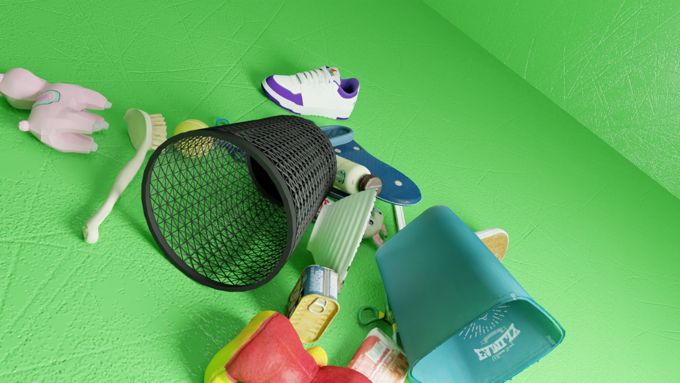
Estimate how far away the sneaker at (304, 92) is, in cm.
113.2
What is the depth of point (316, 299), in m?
0.638
